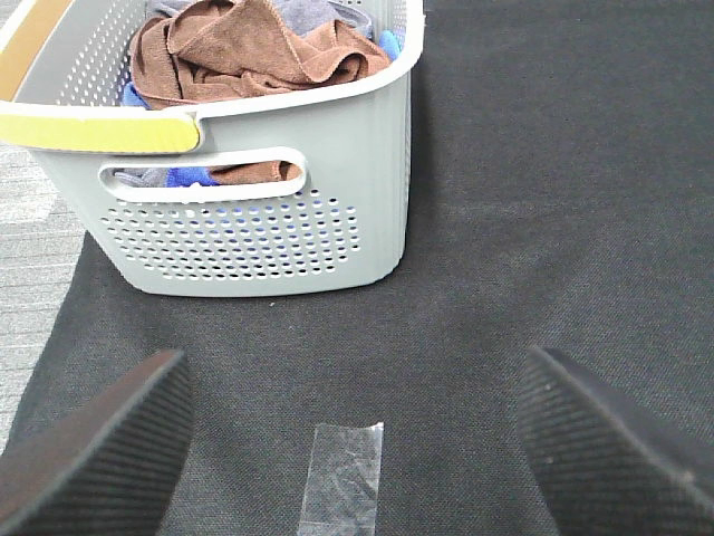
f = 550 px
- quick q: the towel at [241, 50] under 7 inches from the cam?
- Nope.
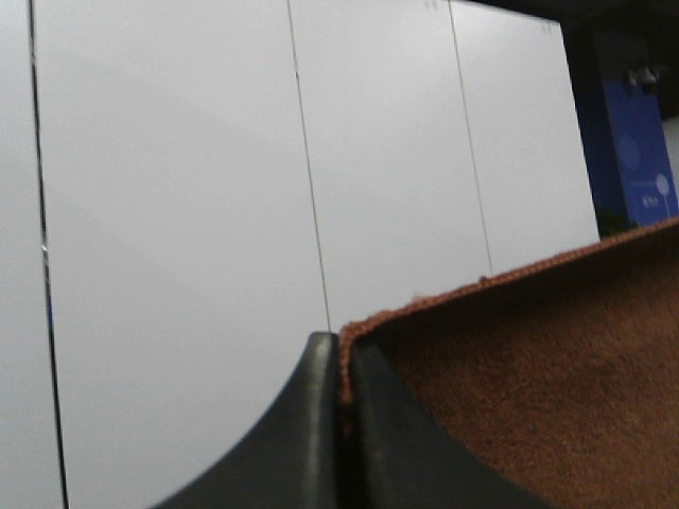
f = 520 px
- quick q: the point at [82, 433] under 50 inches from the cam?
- Yep.
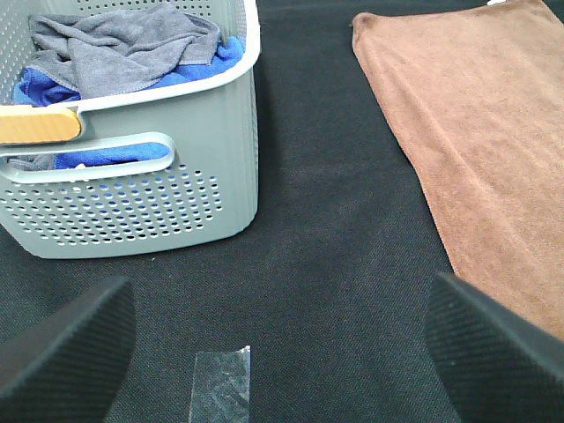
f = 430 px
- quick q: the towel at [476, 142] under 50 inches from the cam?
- Yep.
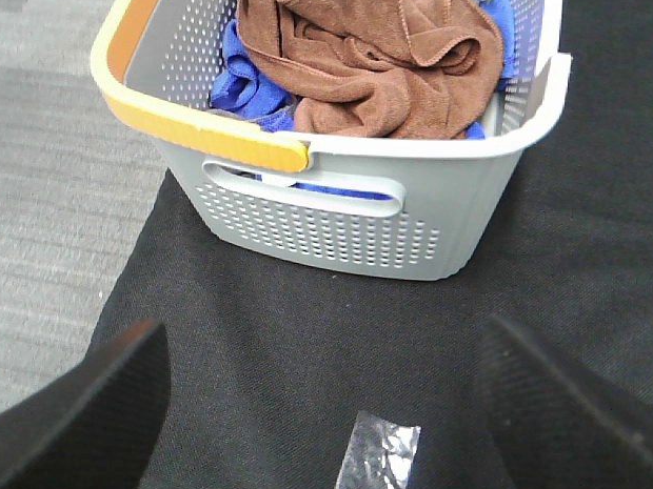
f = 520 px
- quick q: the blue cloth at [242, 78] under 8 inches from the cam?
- Nope.
